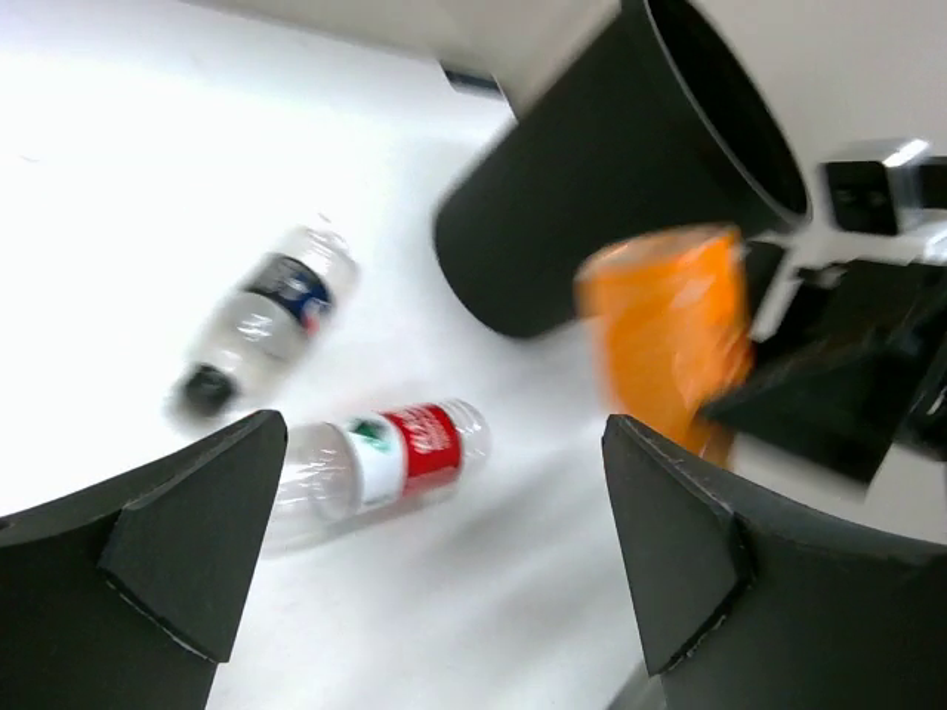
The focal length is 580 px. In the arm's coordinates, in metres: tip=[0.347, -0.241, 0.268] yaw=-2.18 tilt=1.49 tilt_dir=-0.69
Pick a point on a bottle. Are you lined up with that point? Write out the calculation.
Bottle: pixel (258, 336)
Spot straight below the gripper: (151, 583)
Error right in the picture ~ 0.013 m
Error up in the picture ~ 0.147 m
Picture right, in the arm's axes = (cos(yaw), sin(yaw)) = (cos(-2.18), sin(-2.18)) = (-0.572, -0.820)
Picture up, in the arm's axes = (-sin(yaw), cos(yaw)) = (0.820, -0.572)
Move = error right * picture right + error up * picture up = 0.013 * (-0.572, -0.820) + 0.147 * (0.820, -0.572) = (0.113, -0.095) m
Target = tip + move = (0.347, -0.241) + (0.113, -0.095) = (0.460, -0.336) m
Distance to move = sqrt(0.113**2 + (-0.095)**2) = 0.148 m
Lined up (within 0.02 m)? 0.148 >= 0.02, so no
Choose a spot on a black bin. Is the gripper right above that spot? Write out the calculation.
Black bin: pixel (656, 133)
Spot straight below the gripper: (151, 583)
Error right in the picture ~ 0.176 m
Error up in the picture ~ 0.277 m
Picture right, in the arm's axes = (cos(yaw), sin(yaw)) = (cos(-2.18), sin(-2.18)) = (-0.572, -0.820)
Picture up, in the arm's axes = (-sin(yaw), cos(yaw)) = (0.820, -0.572)
Move = error right * picture right + error up * picture up = 0.176 * (-0.572, -0.820) + 0.277 * (0.820, -0.572) = (0.126, -0.303) m
Target = tip + move = (0.347, -0.241) + (0.126, -0.303) = (0.473, -0.544) m
Distance to move = sqrt(0.126**2 + (-0.303)**2) = 0.328 m
Lined up (within 0.02 m)? 0.328 >= 0.02, so no
